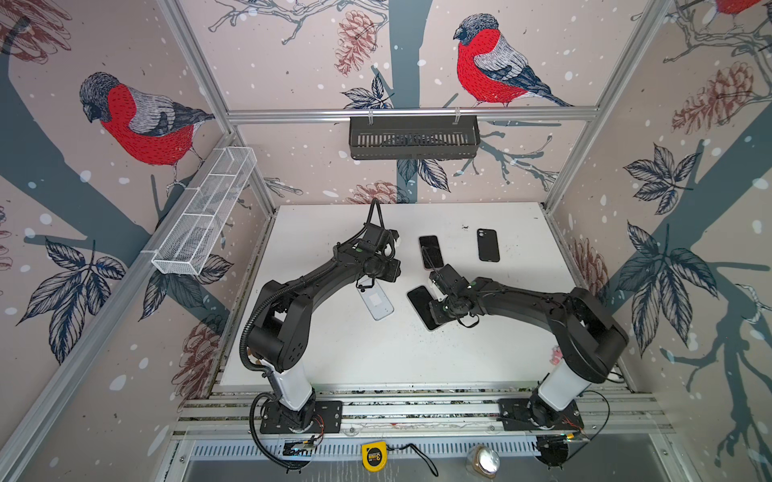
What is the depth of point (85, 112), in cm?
54.8
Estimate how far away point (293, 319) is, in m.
0.475
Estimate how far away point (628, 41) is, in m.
0.798
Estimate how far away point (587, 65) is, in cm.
85.2
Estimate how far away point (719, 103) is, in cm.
58.4
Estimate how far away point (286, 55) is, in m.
0.831
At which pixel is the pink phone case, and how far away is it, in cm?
(432, 257), 107.8 cm
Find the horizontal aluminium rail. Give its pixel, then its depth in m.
(440, 113), 0.986 m
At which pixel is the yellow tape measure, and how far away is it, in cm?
(371, 452), 68.3 cm
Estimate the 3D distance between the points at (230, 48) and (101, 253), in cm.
61.7
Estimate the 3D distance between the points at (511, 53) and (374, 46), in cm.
39.2
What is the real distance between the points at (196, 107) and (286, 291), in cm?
68.6
